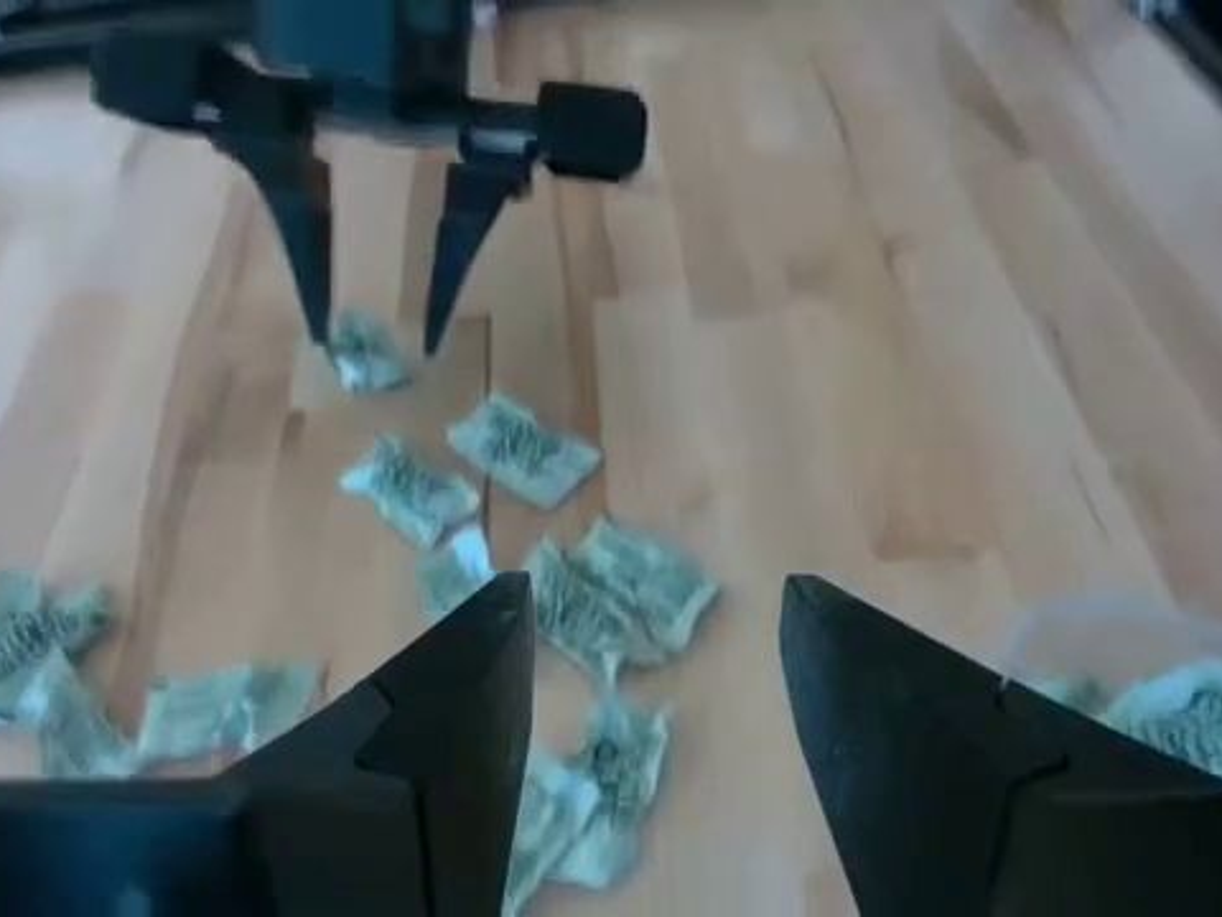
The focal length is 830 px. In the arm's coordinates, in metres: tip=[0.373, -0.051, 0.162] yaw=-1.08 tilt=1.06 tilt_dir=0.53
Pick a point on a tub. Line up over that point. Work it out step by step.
Tub: at (1151, 701)
Going straight down, the gripper lands at: (669, 896)
Offset right in the image: about 0.123 m
Offset up in the image: about 0.032 m
Image right, in the arm's axes = (cos(yaw), sin(yaw)) = (cos(-1.08), sin(-1.08)) = (0.471, -0.882)
Image up, in the arm's axes = (-sin(yaw), cos(yaw)) = (0.882, 0.471)
Move = offset right * image right + offset up * image up = 0.123 * (0.471, -0.882) + 0.032 * (0.882, 0.471) = (0.086, -0.093) m
Goal = tip + move = (0.373, -0.051) + (0.086, -0.093) = (0.459, -0.144) m
Length of the move = sqrt(0.086^2 + (-0.093)^2) = 0.127 m
Lined up already (within 0.02 m)? 0.127 >= 0.02, so no
